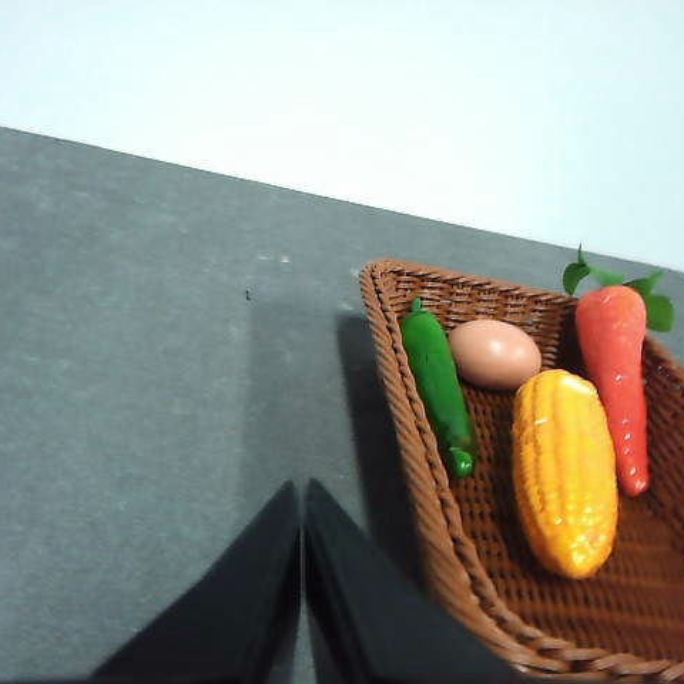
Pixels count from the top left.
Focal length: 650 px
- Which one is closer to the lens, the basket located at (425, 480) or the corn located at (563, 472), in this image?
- The basket.
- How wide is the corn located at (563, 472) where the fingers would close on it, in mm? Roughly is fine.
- 46 millimeters.
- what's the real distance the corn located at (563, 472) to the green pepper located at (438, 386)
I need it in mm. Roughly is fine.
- 87 millimeters.
